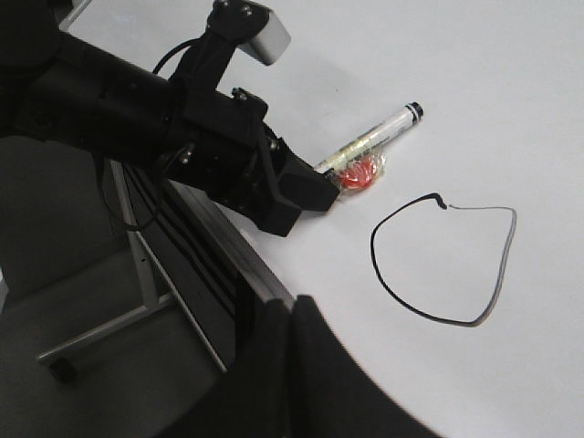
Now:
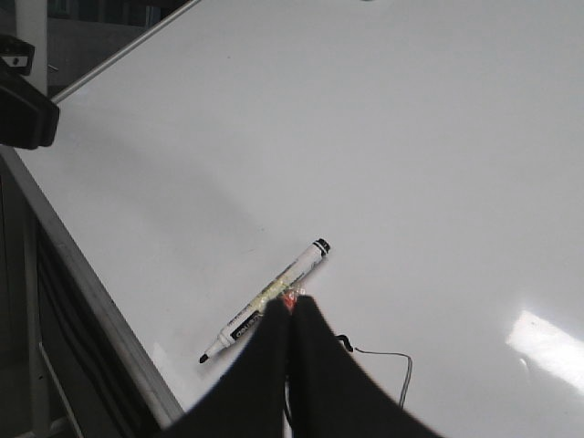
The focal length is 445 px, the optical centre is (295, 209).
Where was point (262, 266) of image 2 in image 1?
[340, 131]
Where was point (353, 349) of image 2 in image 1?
[447, 207]
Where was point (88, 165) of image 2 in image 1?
[147, 45]
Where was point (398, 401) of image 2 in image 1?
[501, 255]
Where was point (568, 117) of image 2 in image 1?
out of view
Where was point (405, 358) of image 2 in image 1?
[509, 211]
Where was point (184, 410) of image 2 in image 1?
[276, 274]
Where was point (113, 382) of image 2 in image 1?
[206, 256]
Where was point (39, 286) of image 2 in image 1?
[126, 178]
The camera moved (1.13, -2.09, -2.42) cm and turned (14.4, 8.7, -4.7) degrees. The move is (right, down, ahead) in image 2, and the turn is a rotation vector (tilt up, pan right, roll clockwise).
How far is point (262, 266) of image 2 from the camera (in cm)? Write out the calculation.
Same point in image 1: (340, 131)
Lens distortion: small
With the camera's turn undone = (340, 131) rotated by (-14.4, -8.7, 4.7) degrees = (273, 245)
Parallax in y = 245 - 266 = -21 px
Pixels from centre = 245 - 209 = 36 px
Depth = (focal length × move down - pixels from centre × move ahead) / parallax = (445 × (-2.09) - 36 × (-2.42)) / (-21) = (-930.05 - (-87.12)) / (-21) = -842.93 / (-21) = 40.1 cm
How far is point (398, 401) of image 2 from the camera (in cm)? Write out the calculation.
Same point in image 1: (501, 255)
Lens distortion: small
With the camera's turn undone = (501, 255) rotated by (-14.4, -8.7, 4.7) degrees = (425, 382)
Parallax in x = 425 - 398 = 27 px
Pixels from centre = 425 - 295 = 130 px
Depth = (focal length × move right - pixels from centre × move ahead) / parallax = (445 × 1.13 - 130 × (-2.42)) / 27 = (502.85 - (-314.6)) / 27 = 817.45 / 27 = 30.3 cm
